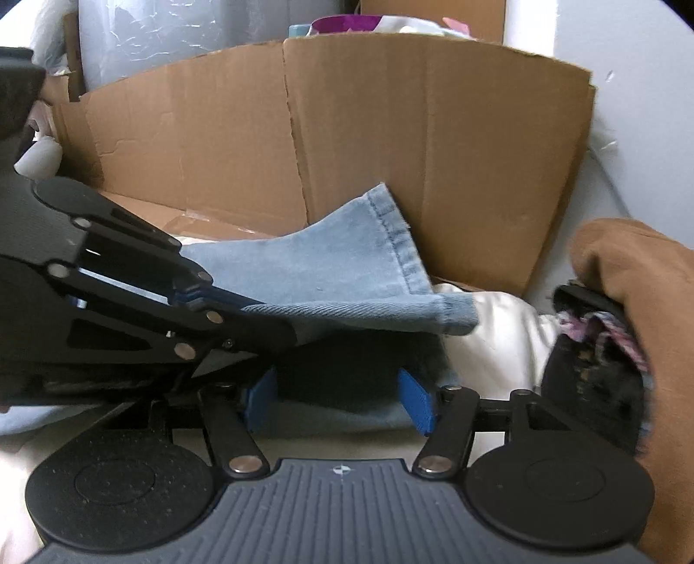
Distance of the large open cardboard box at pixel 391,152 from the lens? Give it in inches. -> That's 9.1 in.
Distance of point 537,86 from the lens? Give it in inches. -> That's 5.5 in.
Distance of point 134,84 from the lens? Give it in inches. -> That's 12.3 in.
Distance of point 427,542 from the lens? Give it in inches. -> That's 1.5 in.
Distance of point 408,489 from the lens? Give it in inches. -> That's 2.0 in.
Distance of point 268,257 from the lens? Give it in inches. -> That's 11.3 in.
